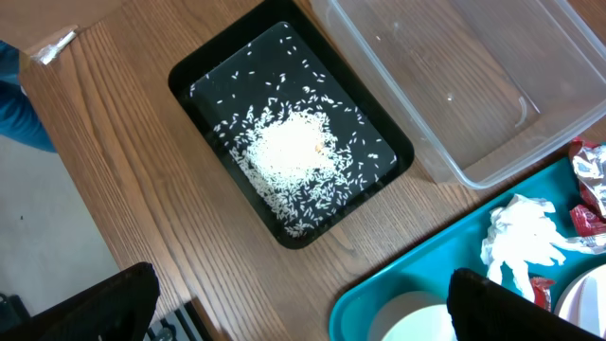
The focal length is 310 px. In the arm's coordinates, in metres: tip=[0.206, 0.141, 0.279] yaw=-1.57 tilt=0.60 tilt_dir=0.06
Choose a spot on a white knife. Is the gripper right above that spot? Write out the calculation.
White knife: at (588, 302)
Where the gripper would land: (311, 231)
Gap right in the picture: about 0.306 m
Gap up in the picture: about -0.074 m
Picture right, in the arm's axes = (cos(yaw), sin(yaw)) = (cos(-1.57), sin(-1.57)) = (0.001, -1.000)
Picture up, in the arm's axes = (-sin(yaw), cos(yaw)) = (1.000, 0.001)
Move = gap right * picture right + gap up * picture up = 0.306 * (0.001, -1.000) + (-0.074) * (1.000, 0.001) = (-0.074, -0.306) m
New position = tip + move = (0.206, 0.141) + (-0.074, -0.306) = (0.132, -0.165) m
Length of the move = sqrt((-0.074)^2 + (-0.306)^2) = 0.315 m
Lined up (within 0.02 m)? 0.315 >= 0.02, so no
